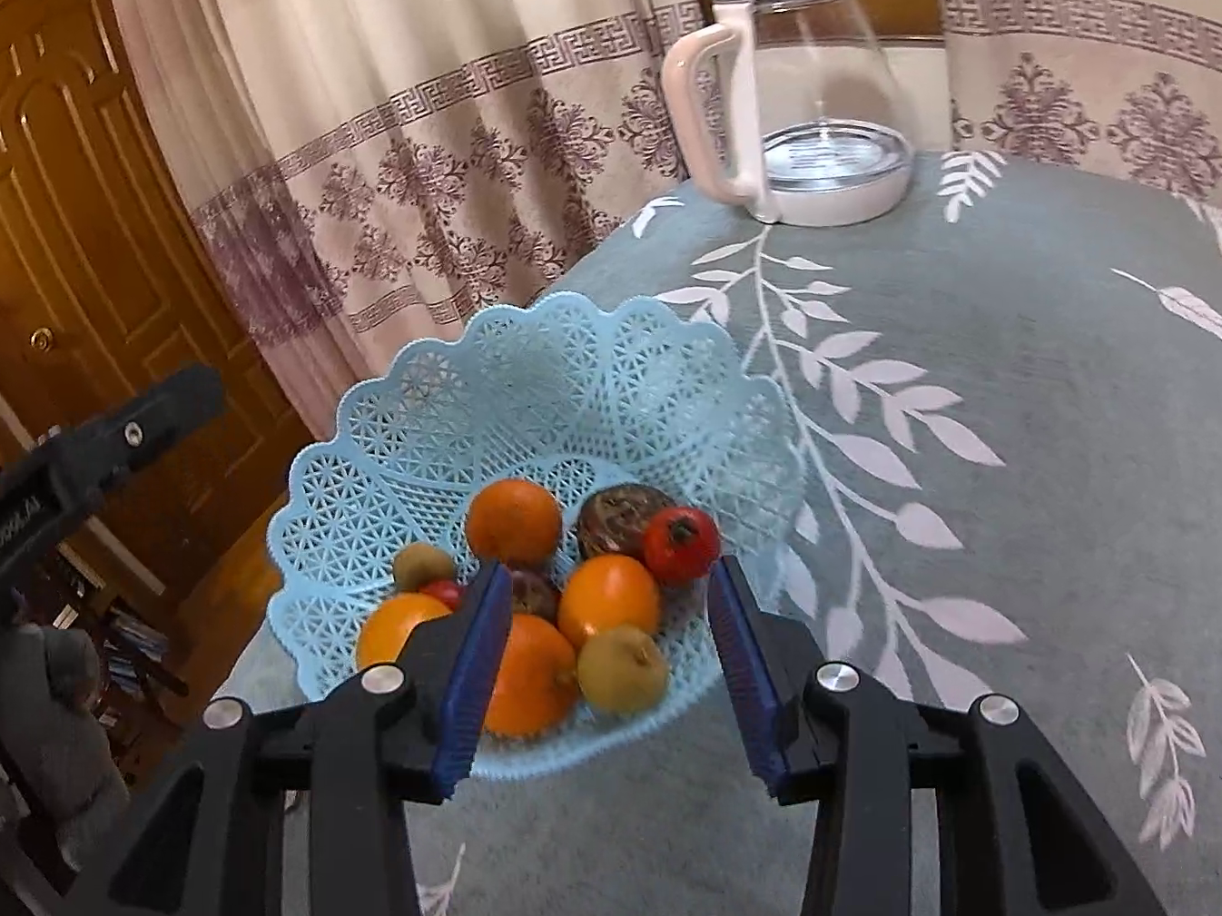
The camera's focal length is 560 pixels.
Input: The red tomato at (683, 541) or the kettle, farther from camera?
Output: the kettle
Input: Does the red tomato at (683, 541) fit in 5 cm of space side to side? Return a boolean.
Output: true
